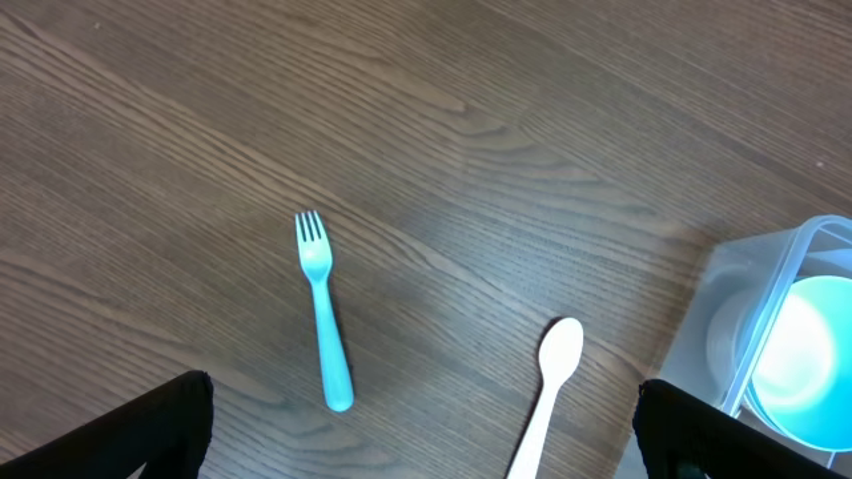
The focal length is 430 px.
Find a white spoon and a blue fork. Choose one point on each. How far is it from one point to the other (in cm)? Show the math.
White spoon: pixel (561, 350), depth ≈ 34.7 cm
Blue fork: pixel (312, 238), depth ≈ 34.4 cm
Difference in the image plane ≈ 21.8 cm
Depth difference = 34.7 - 34.4 = 0.3 cm
Total distance = √(difference in the image plane² + depth difference²) = √(21.8² + 0.3²) = 21.8 cm
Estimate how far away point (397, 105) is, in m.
0.365
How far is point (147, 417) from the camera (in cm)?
7.3
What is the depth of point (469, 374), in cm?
35.0
